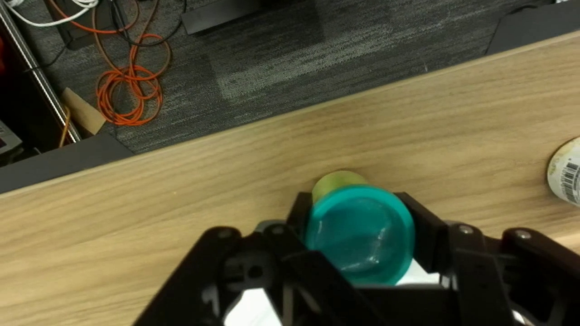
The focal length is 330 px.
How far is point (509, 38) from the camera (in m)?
1.06
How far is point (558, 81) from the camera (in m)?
0.19
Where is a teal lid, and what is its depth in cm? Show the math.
Location: (361, 227)
Endpoints: (322, 197), (408, 267)
Size in the image = √((408 - 322)² + (267 - 197)²) = 111 px
True size ≈ 5.0 cm
Distance from the camera = focal length × true size / size in the image = 330 × 5.0 / 111 = 14.9 cm
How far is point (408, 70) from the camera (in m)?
1.22
